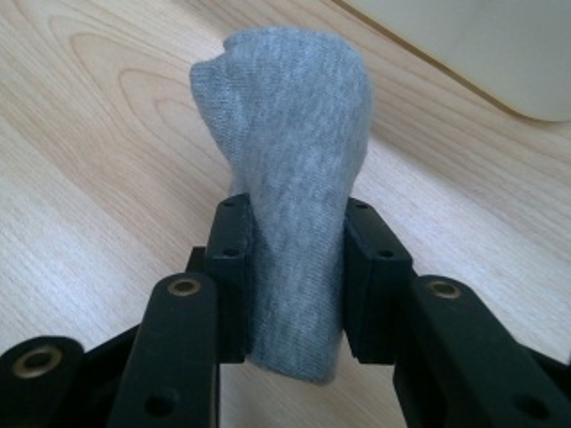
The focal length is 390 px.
**Question:** Could you tell me how far apart pixel [99, 220] and pixel [79, 56] really are? Tell me briefly.
**Answer:** Looks like 7 cm.

**Question:** How far off is the rolled grey sock near [288, 179] from whoever took this picture? Tell me briefly.
**Answer:** Roughly 9 cm.

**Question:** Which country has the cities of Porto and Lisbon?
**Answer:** Portugal

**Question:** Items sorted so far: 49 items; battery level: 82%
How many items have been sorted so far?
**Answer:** So far, 49 items have been sorted.

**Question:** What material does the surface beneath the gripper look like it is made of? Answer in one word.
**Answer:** Wood

**Question:** How far is pixel [264, 396] from the rolled grey sock near [288, 179]? Tell me briefly.
**Answer:** It comes to 8 cm.

**Question:** Distance from camera to pixel [79, 56]: does it exceed 24 cm? Answer yes or no.
**Answer:** no

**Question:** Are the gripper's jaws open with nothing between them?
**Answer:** No, the jaws are holding a piece of fabric.

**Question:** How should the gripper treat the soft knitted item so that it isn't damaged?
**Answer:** Hold it gently but firmly, and avoid pulling or snagging the knit.

